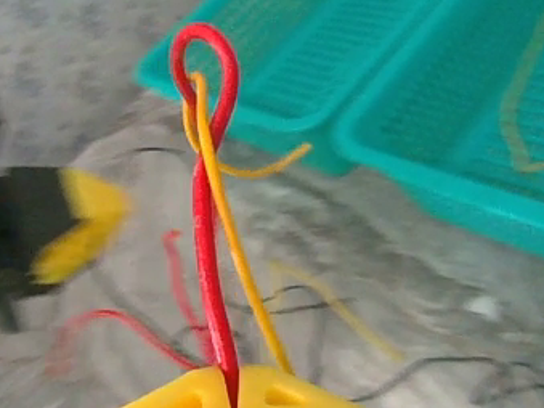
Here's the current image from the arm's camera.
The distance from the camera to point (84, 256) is 14 in.
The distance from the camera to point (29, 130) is 31 in.
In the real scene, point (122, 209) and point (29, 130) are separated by 19 in, point to point.
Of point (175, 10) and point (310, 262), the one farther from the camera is point (175, 10).
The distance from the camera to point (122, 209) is 14 in.
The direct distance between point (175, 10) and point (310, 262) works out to 20 in.
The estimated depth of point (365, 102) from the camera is 18 in.
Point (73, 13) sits 30 in from the camera.
